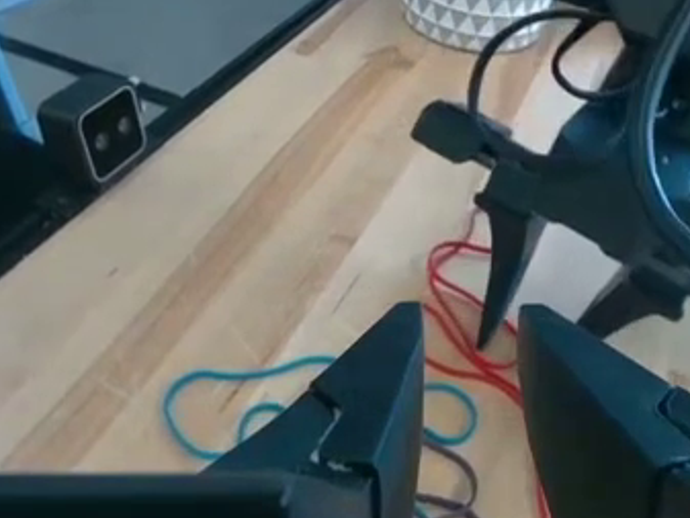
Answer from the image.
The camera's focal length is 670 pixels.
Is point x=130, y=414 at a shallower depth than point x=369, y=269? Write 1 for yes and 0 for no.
1
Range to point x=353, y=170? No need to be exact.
around 16 inches
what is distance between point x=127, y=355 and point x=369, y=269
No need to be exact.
around 5 inches
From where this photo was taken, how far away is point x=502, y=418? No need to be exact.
around 12 inches
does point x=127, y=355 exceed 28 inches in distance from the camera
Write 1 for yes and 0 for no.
0
